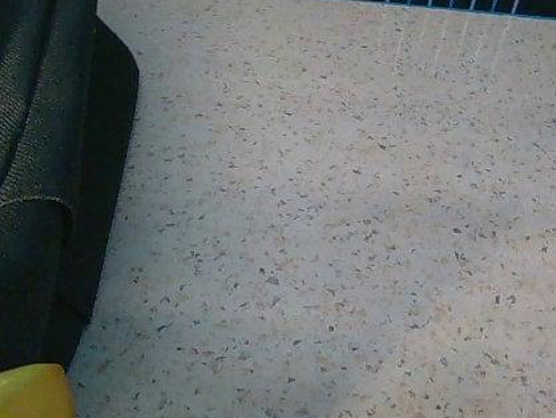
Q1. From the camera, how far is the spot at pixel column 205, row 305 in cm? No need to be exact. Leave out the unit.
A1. 21

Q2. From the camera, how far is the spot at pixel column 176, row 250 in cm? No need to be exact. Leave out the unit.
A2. 23

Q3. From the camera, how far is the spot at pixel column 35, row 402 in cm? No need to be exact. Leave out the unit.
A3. 9

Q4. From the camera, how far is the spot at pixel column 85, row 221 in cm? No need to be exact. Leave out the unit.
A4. 22

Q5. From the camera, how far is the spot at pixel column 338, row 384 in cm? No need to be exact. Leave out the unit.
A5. 19

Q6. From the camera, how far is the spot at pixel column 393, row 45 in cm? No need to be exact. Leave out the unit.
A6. 36

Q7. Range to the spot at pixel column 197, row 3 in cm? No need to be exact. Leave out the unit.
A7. 40

